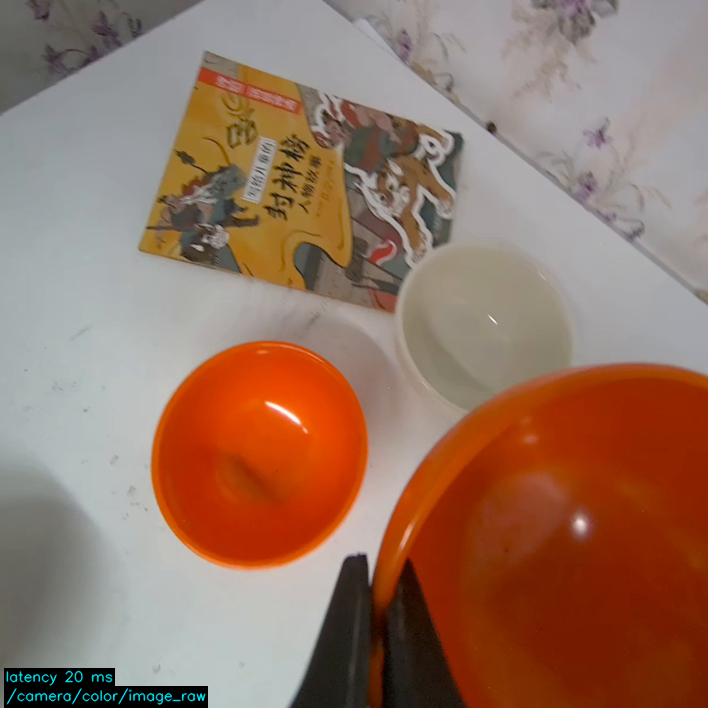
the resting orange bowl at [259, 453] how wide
I'd put it at 103mm.

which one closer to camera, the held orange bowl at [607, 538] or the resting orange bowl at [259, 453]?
The held orange bowl is nearer the lens.

